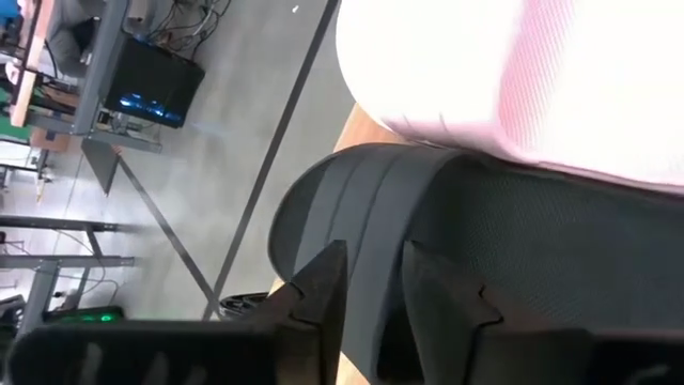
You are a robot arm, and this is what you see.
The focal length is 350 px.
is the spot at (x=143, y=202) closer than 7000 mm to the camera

Yes.

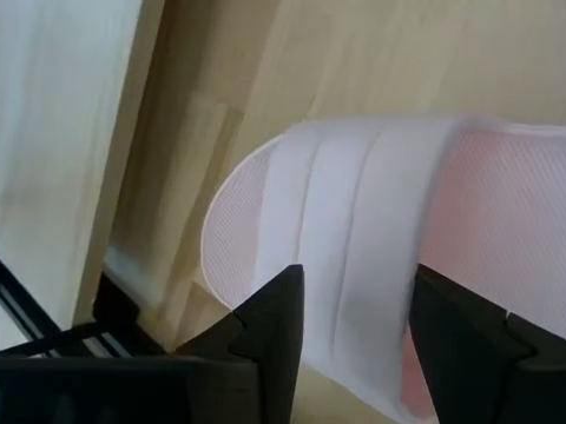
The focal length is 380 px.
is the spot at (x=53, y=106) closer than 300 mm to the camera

Yes.

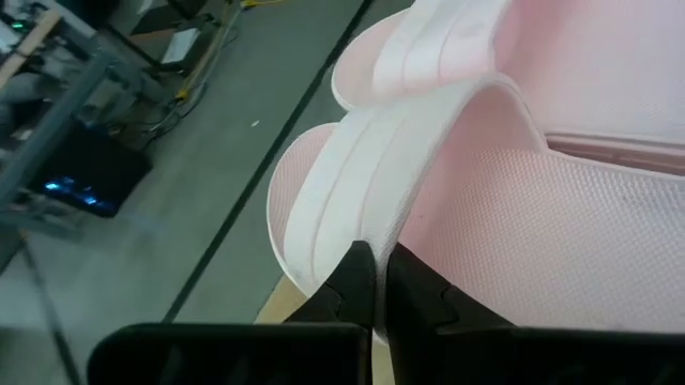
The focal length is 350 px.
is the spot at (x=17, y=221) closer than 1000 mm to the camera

No.

